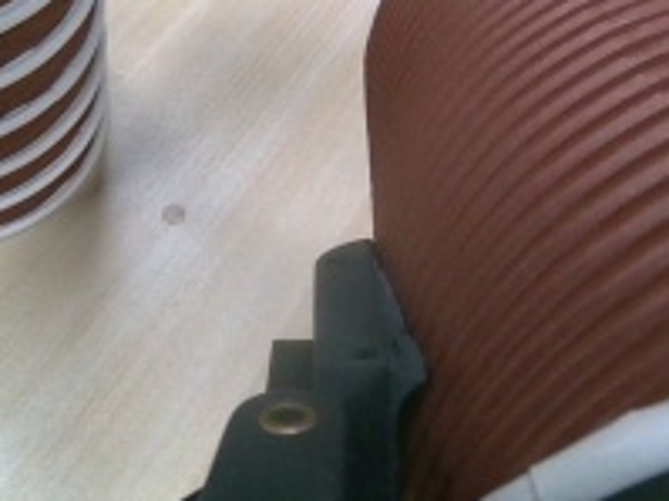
Q1. How far is pixel [563, 421] from me, looking through this camera in centimeters? Format: JSON
A1. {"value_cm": 6.5}

Q2. How far is pixel [152, 428] from me, looking through this camera in centimeters? Format: JSON
A2. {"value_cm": 17.4}

Q3. How far is pixel [573, 381] from me, looking through this camera in centimeters? Format: JSON
A3. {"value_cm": 6.5}

Q4. How far is pixel [522, 290] from me, looking through this camera in centimeters? Format: JSON
A4. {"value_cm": 7.3}

Q5. How far is pixel [512, 85] from me, looking through this camera in centimeters? Format: JSON
A5. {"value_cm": 8.4}

